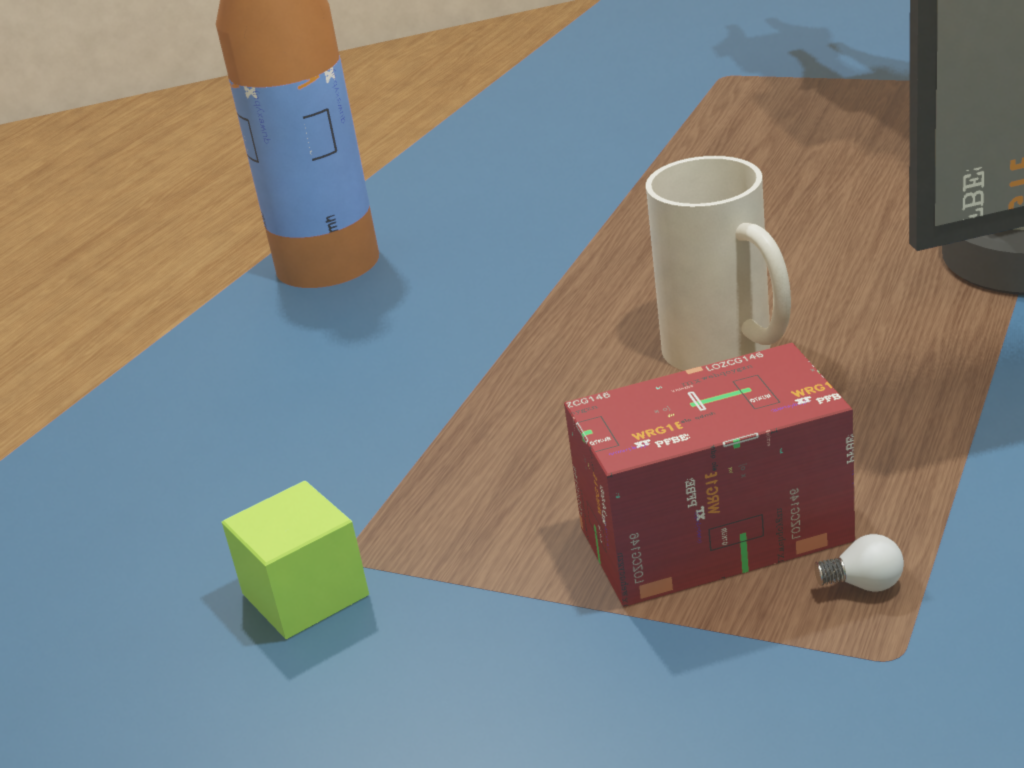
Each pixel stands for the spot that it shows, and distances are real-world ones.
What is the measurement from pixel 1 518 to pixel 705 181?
0.457 m

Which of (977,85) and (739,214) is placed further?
(739,214)

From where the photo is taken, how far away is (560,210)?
3.710 ft

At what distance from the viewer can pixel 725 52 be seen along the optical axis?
4.457 ft

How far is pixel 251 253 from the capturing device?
332.6cm

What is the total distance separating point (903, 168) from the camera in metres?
1.113

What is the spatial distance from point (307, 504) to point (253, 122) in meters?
0.350

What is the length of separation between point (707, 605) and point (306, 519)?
0.201 metres

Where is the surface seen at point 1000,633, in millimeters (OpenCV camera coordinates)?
(222, 113, 696)

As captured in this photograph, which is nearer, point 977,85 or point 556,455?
point 977,85

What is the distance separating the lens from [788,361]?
763 millimetres

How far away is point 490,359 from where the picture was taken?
37.89 inches

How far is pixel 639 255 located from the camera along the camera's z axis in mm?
1053

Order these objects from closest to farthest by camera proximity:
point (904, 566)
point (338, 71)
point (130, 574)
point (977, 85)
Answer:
point (977, 85) < point (904, 566) < point (130, 574) < point (338, 71)

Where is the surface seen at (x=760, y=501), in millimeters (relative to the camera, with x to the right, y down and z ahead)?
(119, 56, 734)

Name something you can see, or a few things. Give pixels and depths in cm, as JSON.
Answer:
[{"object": "cube", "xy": [296, 558], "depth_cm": 74.2}, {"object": "box", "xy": [712, 472], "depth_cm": 71.8}]

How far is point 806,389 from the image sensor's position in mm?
740

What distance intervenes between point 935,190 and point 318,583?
35.0 centimetres
